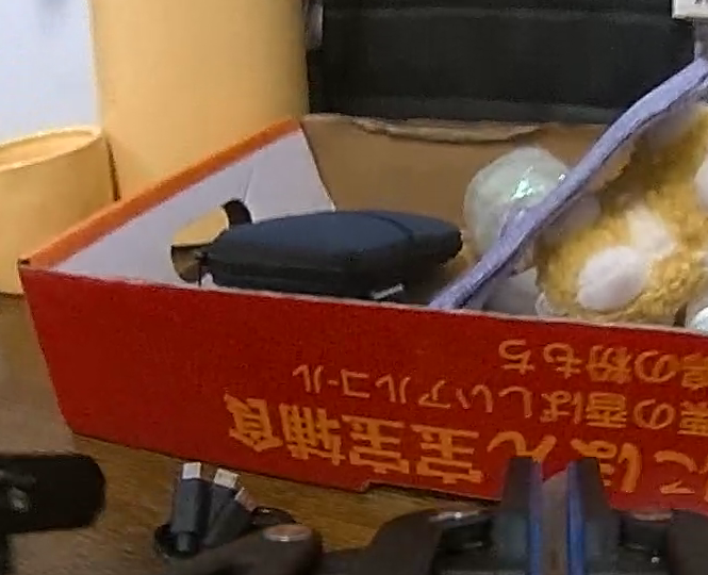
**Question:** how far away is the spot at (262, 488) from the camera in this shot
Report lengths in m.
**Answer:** Maybe 0.25 meters.

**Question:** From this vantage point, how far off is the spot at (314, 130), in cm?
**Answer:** 45 centimeters from the camera.

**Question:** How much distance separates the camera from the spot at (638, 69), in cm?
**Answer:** 45 centimeters from the camera.

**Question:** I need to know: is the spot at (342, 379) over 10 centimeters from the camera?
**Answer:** yes

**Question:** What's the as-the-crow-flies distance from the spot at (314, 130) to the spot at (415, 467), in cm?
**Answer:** Somewhere around 26 centimeters.

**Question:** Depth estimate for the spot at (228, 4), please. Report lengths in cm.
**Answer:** The spot at (228, 4) sits about 43 centimeters away.

